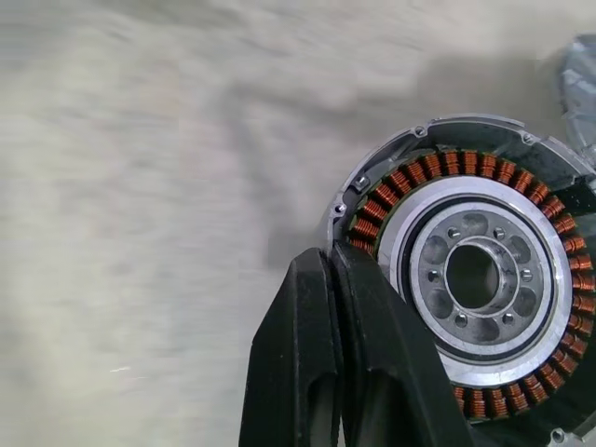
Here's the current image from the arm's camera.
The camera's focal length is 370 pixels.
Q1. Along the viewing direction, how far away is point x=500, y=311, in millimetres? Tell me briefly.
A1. In this image, the depth of point x=500, y=311 is roughly 101 millimetres.

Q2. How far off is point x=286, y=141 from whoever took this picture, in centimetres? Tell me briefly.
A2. From the lens, point x=286, y=141 is about 15.6 centimetres away.

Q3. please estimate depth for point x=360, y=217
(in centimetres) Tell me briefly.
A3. The estimated depth of point x=360, y=217 from the camera is 10.5 centimetres.

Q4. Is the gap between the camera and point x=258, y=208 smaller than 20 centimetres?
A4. Yes

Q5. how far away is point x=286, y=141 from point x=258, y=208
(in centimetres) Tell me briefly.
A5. Taking depth into account, point x=258, y=208 and point x=286, y=141 are 3.2 centimetres apart.

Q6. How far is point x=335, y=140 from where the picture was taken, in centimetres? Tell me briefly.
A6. From the viewpoint of this photo, point x=335, y=140 is 15.5 centimetres away.

